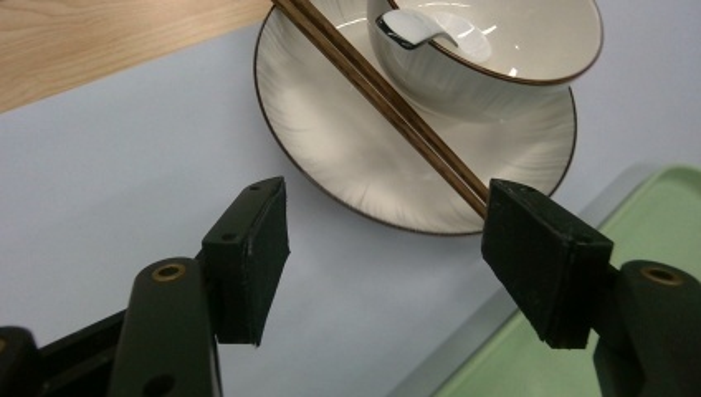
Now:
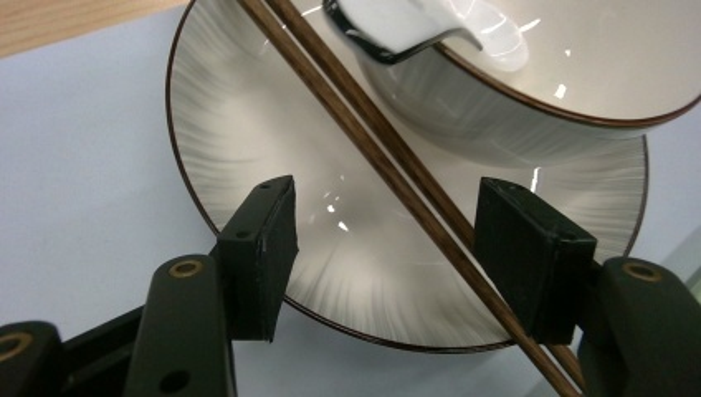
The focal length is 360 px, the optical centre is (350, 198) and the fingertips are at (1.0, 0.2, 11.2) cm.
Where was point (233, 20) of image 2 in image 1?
[286, 36]
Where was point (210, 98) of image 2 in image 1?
[276, 89]
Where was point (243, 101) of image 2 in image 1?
[296, 91]
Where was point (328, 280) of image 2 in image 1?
[366, 203]
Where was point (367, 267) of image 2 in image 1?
[391, 194]
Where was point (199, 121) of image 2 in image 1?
[273, 104]
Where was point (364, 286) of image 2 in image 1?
[390, 206]
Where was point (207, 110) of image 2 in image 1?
[276, 96]
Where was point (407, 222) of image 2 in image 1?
[415, 160]
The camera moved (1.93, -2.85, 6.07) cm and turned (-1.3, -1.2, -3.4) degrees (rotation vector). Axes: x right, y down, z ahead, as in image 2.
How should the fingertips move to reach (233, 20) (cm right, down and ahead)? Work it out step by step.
In image 1: (286, 36)
Lens distortion: small
Corrected for the turn = (286, 36) rotated by (1.3, 1.2, 3.4) degrees = (303, 23)
Parallax in x = 303 − 233 = 70 px
Pixels from centre = 303 − 350 = -47 px
Depth = (focal length × move right − pixels from centre × move ahead) / parallax = (360 × 1.93 − (-47) × 6.07) / 70 = (694.8 − (-285.29)) / 70 = 980.09 / 70 = 14.0 cm
Right of the camera = (x − centre x) × depth / focal length = (233 − 350) × 14.0 / 360 = -4.5 cm
Down from the camera = (y − centre y) × depth / focal length = (20 − 198) × 14.0 / 360 = -6.9 cm
Offset = (right, down, depth) − fingertips = (-4.5, -6.9, 14.0) − (1.0, 0.2, 11.2) = (-5.5, -7.1, 2.8) cm
Would the fingertips close on that exact spot? no
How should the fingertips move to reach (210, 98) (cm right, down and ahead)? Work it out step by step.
In image 1: (276, 89)
Lens distortion: small
Corrected for the turn = (276, 89) rotated by (1.3, 1.2, 3.4) degrees = (290, 76)
Parallax in x = 290 − 210 = 80 px
Pixels from centre = 290 − 350 = -60 px
Depth = (focal length × move right − pixels from centre × move ahead) / parallax = (360 × 1.93 − (-60) × 6.07) / 80 = (694.8 − (-364.2)) / 80 = 1059 / 80 = 13.2 cm
Right of the camera = (x − centre x) × depth / focal length = (210 − 350) × 13.2 / 360 = -5.1 cm
Down from the camera = (y − centre y) × depth / focal length = (98 − 198) × 13.2 / 360 = -3.7 cm
Offset = (right, down, depth) − fingertips = (-5.1, -3.7, 13.2) − (1.0, 0.2, 11.2) = (-6.1, -3.9, 2.0) cm
Would the fingertips close on that exact spot? no
